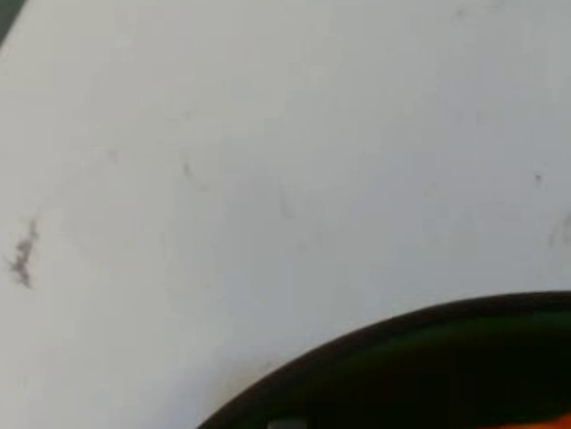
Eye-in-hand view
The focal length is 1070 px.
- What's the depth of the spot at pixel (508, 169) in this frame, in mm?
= 265
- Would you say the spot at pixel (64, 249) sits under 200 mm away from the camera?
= no
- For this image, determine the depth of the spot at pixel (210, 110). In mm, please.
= 289
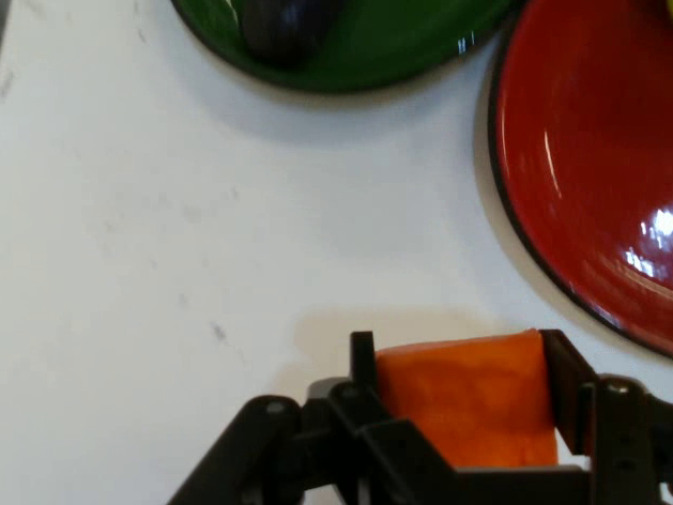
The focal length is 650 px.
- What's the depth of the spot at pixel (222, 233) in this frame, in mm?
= 376
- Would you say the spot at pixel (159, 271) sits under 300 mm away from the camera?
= no
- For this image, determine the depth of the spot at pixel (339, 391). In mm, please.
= 139
